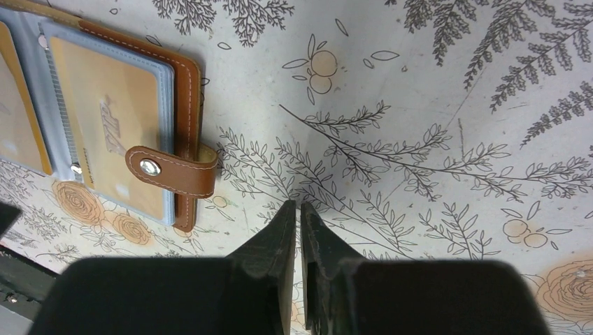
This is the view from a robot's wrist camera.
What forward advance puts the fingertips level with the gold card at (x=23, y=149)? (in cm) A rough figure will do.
4 cm

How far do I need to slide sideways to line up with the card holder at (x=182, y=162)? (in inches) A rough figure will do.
2 in left

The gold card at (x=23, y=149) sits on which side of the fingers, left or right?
left

